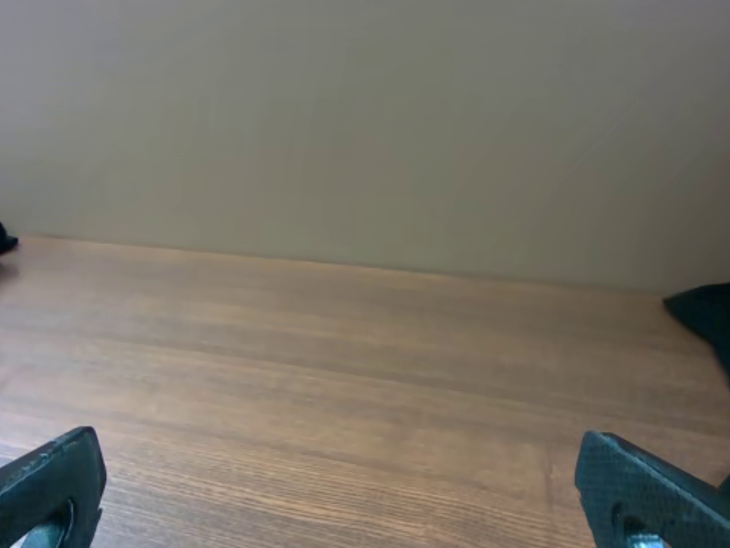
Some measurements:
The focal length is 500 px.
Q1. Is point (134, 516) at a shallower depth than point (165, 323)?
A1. yes

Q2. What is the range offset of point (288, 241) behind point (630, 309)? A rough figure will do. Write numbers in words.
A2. ten centimetres

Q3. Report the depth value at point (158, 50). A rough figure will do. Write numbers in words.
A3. fifty-seven centimetres

